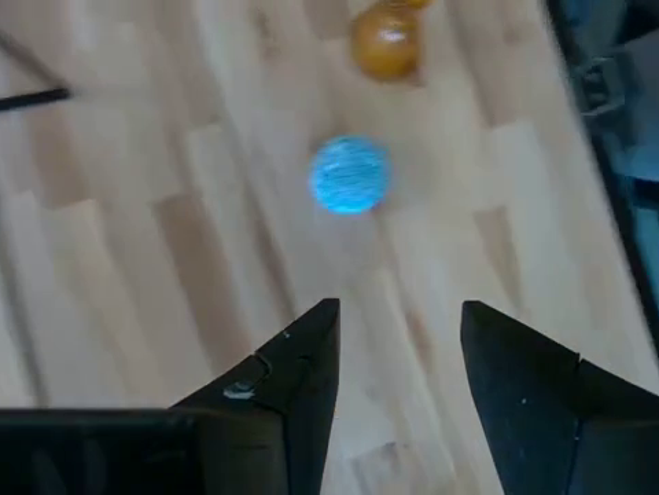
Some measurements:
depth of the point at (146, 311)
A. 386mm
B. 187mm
A. 386mm
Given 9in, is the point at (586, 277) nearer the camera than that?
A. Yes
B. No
B. No
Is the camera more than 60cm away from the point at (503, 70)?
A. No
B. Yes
A. No
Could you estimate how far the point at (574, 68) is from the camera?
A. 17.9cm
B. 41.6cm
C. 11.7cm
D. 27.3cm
B. 41.6cm
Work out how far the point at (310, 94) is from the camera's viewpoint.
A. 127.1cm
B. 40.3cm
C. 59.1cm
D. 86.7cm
B. 40.3cm
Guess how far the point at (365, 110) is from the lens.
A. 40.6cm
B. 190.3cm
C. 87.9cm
A. 40.6cm
